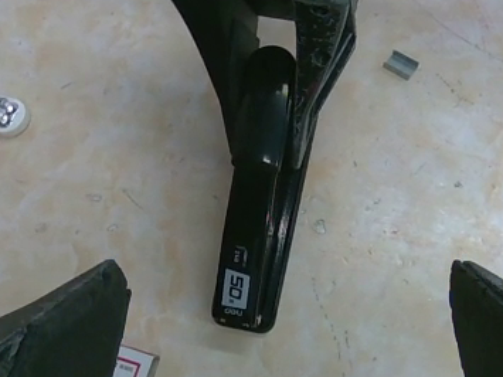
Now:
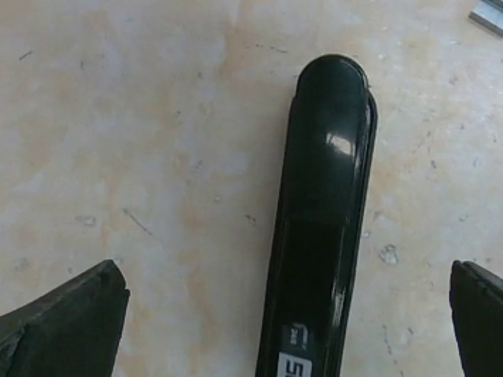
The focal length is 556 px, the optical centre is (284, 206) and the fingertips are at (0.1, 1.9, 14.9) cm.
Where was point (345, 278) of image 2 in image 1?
[277, 215]
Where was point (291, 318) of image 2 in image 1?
[234, 241]
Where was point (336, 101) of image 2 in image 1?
[274, 83]
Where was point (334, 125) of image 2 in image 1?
[271, 99]
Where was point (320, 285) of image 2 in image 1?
[258, 218]
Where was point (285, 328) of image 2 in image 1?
[230, 249]
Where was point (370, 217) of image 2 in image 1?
[306, 199]
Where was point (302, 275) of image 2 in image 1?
[245, 210]
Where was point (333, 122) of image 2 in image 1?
[271, 97]
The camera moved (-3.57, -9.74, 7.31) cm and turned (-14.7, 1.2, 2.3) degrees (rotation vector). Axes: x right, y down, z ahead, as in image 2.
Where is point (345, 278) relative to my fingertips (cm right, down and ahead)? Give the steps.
In image 1: (277, 215)
Lens distortion: small
With the camera's turn undone = (277, 215) rotated by (14.7, -1.2, -2.3) degrees = (262, 70)
Parallax in y = 70 - 278 = -208 px
Pixels from centre = 70 - 206 = -136 px
Depth = (focal length * move down - pixels from centre * move ahead) / parallax = (556 * (-9.74) - (-136) * 7.31) / (-208) = (-5415.44 - (-994.16)) / (-208) = -4421.28 / (-208) = 21.3 cm
Right of the camera = (x - centre x) * depth / focal length = (345 - 284) * 21.3 / 556 = 2.3 cm
Down from the camera = (y - centre y) * depth / focal length = (278 - 206) * 21.3 / 556 = 2.8 cm
Offset = (right, down, depth) - fingertips = (2.3, 2.8, 21.3) - (0.1, 1.9, 14.9) = (2.2, 0.9, 6.4) cm
If I closed now, would that point be between the fingertips? no
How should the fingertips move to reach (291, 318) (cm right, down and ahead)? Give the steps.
In image 1: (234, 241)
Lens distortion: small
With the camera's turn undone = (234, 241) rotated by (14.7, -1.2, -2.3) degrees = (220, 99)
Parallax in y = 99 - 318 = -219 px
Pixels from centre = 99 - 206 = -107 px
Depth = (focal length * move down - pixels from centre * move ahead) / parallax = (556 * (-9.74) - (-107) * 7.31) / (-219) = (-5415.44 - (-782.17)) / (-219) = -4633.27 / (-219) = 21.2 cm
Right of the camera = (x - centre x) * depth / focal length = (291 - 284) * 21.2 / 556 = 0.3 cm
Down from the camera = (y - centre y) * depth / focal length = (318 - 206) * 21.2 / 556 = 4.3 cm
Offset = (right, down, depth) - fingertips = (0.3, 4.3, 21.2) - (0.1, 1.9, 14.9) = (0.2, 2.4, 6.3) cm
If I closed now, would that point be between the fingertips? no
